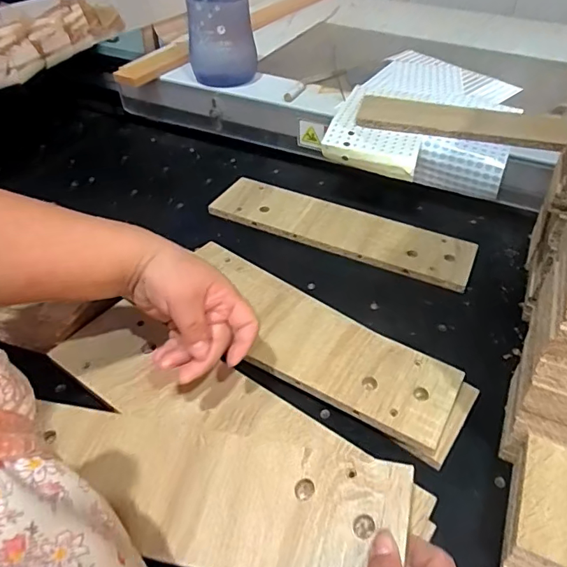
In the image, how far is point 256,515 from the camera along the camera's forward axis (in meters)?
0.372

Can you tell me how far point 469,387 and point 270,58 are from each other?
73.4 cm

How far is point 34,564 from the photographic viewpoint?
0.790ft

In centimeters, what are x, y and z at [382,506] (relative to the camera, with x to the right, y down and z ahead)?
(7.2, 15.6, 35.3)

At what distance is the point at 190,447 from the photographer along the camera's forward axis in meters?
0.413

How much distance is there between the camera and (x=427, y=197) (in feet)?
2.347

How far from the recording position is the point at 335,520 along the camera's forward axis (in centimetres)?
35.5

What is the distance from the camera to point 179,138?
34.67 inches

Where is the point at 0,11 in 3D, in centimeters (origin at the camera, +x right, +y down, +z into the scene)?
(-37.0, -36.2, 64.7)

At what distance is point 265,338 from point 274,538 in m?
0.198

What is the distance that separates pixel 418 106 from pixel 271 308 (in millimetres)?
413

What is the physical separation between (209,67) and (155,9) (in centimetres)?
22.4

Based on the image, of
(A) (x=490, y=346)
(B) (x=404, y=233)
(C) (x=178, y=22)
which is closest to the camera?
(A) (x=490, y=346)

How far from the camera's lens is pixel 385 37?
97.0 cm

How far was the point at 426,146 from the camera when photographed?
647 mm

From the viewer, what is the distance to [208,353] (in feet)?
1.392

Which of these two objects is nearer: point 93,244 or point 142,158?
point 93,244

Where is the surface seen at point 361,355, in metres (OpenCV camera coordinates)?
(0.081, 0.071, 0.491)

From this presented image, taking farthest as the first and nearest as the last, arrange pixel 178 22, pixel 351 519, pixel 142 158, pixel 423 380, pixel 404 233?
pixel 178 22
pixel 142 158
pixel 404 233
pixel 423 380
pixel 351 519

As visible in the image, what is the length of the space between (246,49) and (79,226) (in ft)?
1.715

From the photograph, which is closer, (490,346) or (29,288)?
(29,288)

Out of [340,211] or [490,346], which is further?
[340,211]

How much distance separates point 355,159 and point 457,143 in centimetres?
14.8
